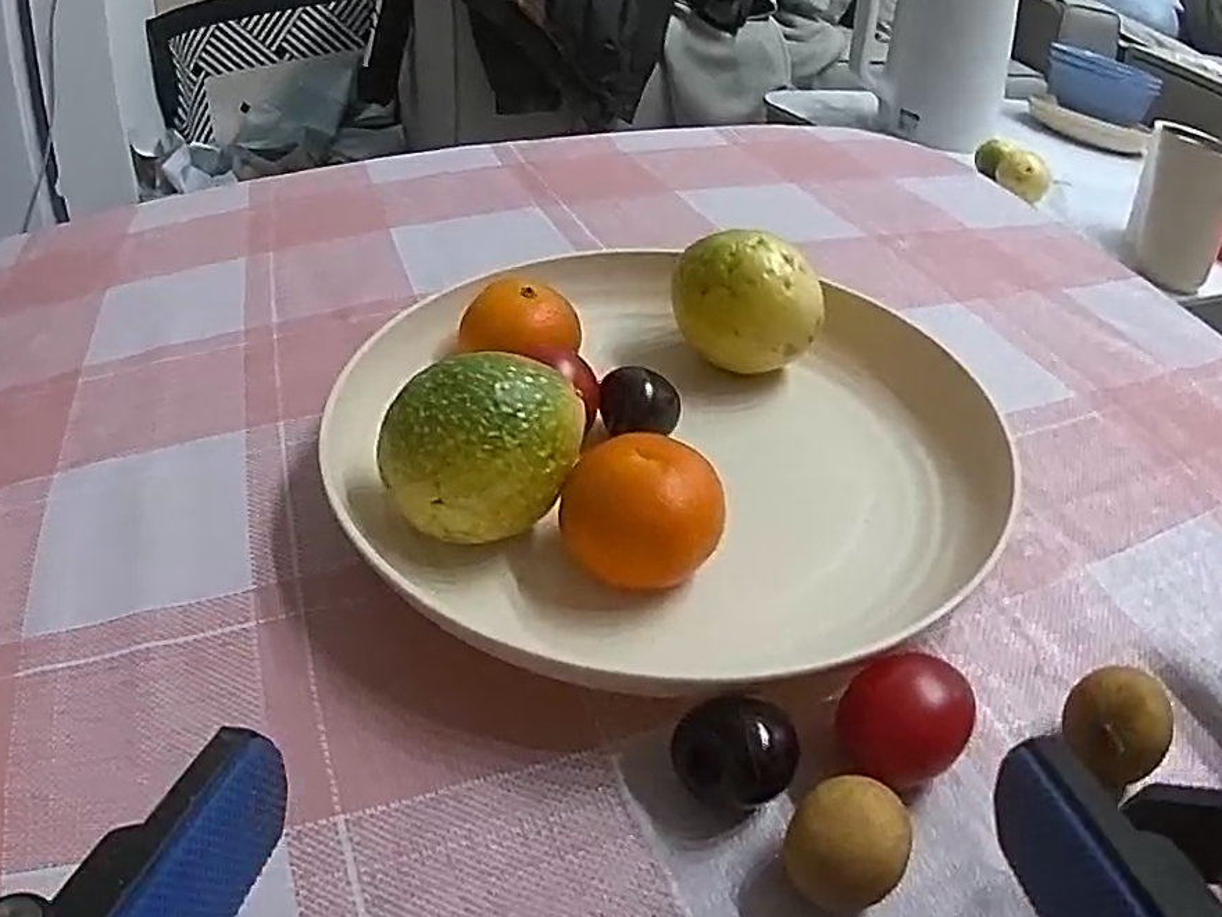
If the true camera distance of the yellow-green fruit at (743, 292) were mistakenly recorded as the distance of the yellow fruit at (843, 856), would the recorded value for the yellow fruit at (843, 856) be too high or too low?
Too high.
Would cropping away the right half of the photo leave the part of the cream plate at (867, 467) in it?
No.
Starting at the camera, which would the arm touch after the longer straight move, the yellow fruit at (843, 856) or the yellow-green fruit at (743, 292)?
The yellow-green fruit.
